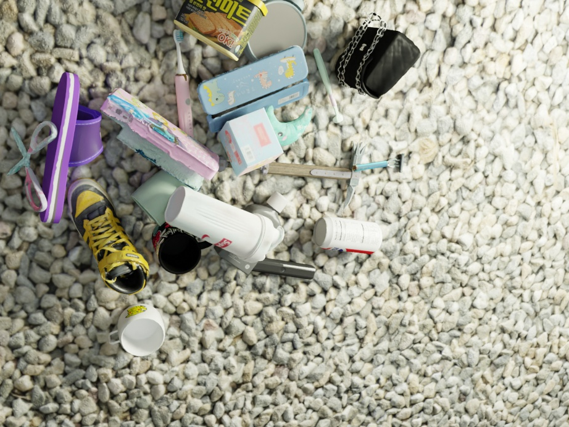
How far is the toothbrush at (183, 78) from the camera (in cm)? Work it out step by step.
Opposite edges: (178, 29), (186, 134)
True size across the line of sight ≈ 19.5 cm
Size in pixels = √((186 - 178)² + (134 - 29)²) = 105 px
Focal length ≈ 570 px
Distance from the camera = focal length × true size / size in pixels = 570 × 19.5 / 105 = 105.9 cm
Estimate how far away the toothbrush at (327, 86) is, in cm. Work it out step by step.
Opposite edges: (317, 48), (339, 123)
True size across the line of sight ≈ 15.5 cm
Size in pixels = √((339 - 317)² + (123 - 48)²) = 78 px
Distance from the camera = focal length × true size / size in pixels = 570 × 15.5 / 78 = 113.3 cm
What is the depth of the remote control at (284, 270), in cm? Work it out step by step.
Opposite edges: (256, 264), (315, 272)
True size across the line of sight ≈ 12.9 cm
Size in pixels = √((315 - 256)² + (272 - 264)²) = 60 px
Distance from the camera = focal length × true size / size in pixels = 570 × 12.9 / 60 = 122.5 cm
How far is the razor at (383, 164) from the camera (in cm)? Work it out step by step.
Opposite edges: (352, 166), (402, 167)
True size across the line of sight ≈ 10.5 cm
Size in pixels = √((402 - 352)² + (167 - 166)²) = 50 px
Distance from the camera = focal length × true size / size in pixels = 570 × 10.5 / 50 = 119.7 cm
